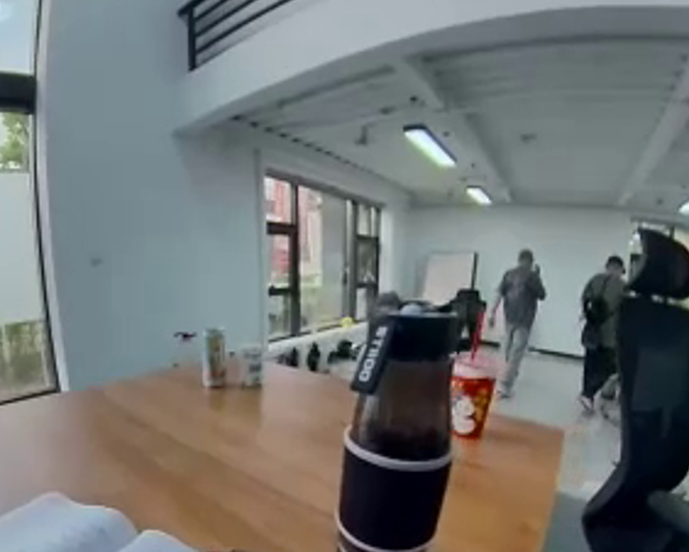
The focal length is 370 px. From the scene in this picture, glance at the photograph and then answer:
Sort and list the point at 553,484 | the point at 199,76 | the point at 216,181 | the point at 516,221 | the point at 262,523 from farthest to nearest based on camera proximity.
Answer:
the point at 516,221
the point at 216,181
the point at 199,76
the point at 553,484
the point at 262,523

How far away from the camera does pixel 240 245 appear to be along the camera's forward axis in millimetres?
3908

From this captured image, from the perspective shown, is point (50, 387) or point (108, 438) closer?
point (108, 438)

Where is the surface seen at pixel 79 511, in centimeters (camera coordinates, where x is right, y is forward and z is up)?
(-29.0, 28.3, -26.0)

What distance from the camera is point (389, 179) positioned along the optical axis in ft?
22.341

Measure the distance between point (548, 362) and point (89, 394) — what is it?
6.859 metres

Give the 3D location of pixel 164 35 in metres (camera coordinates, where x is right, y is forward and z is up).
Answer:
(-1.510, 3.112, 2.400)

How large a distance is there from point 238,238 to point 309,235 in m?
1.632

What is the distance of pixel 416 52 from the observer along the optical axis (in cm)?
226.9

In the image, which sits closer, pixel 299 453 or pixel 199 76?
pixel 299 453

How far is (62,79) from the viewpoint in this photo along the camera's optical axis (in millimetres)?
2296

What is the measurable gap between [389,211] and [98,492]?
6.760 m

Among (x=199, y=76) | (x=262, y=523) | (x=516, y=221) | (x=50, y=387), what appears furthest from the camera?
(x=516, y=221)

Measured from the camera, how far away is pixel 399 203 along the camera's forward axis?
7.232 metres

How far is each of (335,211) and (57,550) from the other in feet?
19.475

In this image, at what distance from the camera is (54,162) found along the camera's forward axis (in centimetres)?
225.3

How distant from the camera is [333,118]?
13.104 ft

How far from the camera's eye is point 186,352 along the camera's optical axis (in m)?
3.211

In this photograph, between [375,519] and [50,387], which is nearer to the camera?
[375,519]

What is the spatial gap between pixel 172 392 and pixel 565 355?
21.782 feet

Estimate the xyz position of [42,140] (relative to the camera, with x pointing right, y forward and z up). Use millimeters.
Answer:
(-2134, 2201, 1177)

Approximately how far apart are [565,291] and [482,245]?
1539 millimetres

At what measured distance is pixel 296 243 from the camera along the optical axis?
16.871ft
